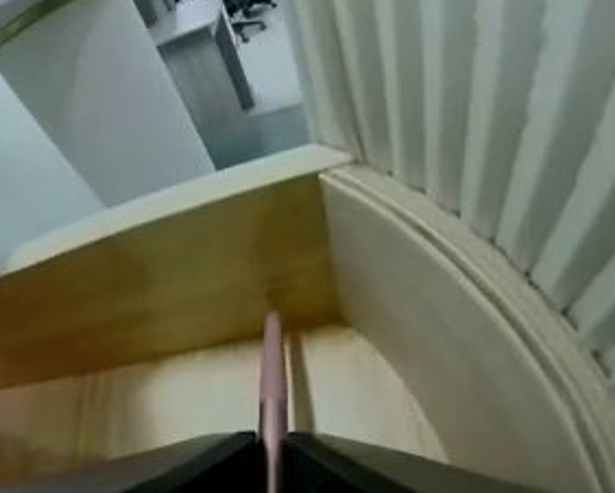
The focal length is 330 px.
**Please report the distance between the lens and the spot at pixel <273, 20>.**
332.3 cm

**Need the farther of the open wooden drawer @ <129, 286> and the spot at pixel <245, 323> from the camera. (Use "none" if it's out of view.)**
The spot at pixel <245, 323>

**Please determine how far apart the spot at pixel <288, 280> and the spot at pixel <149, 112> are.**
60.7 cm

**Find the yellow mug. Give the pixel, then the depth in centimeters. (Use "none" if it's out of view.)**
none

